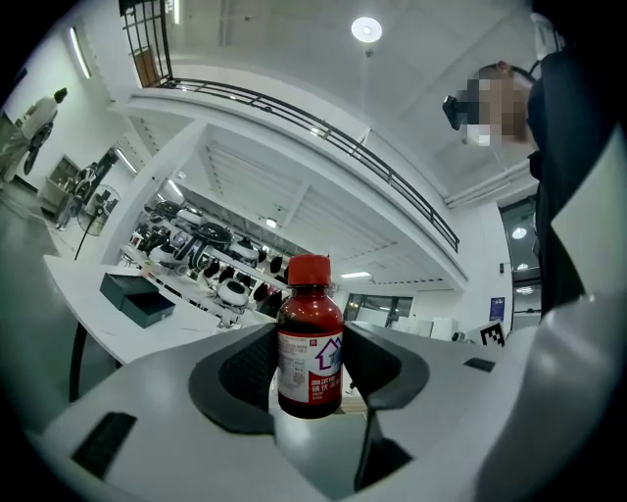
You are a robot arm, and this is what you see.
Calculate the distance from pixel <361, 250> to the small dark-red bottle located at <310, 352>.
3.37 meters
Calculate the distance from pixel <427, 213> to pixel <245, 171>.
3.56 meters
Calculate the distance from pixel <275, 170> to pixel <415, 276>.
3.97 meters
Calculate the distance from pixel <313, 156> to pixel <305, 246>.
1.08 meters
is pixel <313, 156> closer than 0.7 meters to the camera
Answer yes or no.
no
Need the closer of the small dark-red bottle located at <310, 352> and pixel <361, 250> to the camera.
the small dark-red bottle located at <310, 352>
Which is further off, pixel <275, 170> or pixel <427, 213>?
pixel <427, 213>
